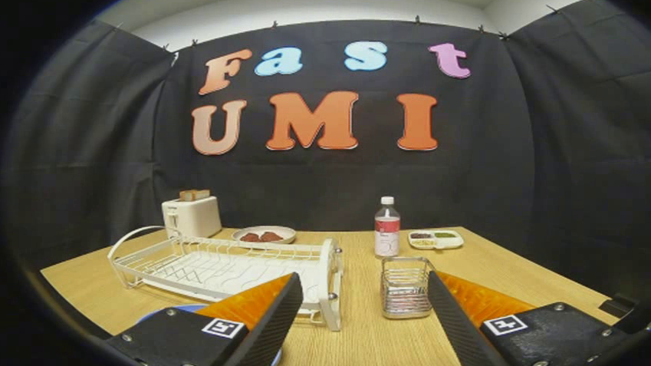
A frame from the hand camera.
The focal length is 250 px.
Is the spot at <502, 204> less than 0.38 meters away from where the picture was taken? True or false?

False

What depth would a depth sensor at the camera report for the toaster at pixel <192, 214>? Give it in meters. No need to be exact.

0.70 meters

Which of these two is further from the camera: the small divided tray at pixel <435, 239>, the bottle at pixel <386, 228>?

The small divided tray

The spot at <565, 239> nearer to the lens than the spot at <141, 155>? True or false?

True

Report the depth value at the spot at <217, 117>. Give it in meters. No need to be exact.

0.98 meters

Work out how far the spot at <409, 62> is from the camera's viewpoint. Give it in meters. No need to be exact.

0.87 meters

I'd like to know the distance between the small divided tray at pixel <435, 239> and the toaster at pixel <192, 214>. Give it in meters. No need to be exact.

0.74 meters

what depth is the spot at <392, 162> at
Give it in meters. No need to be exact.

0.88 meters

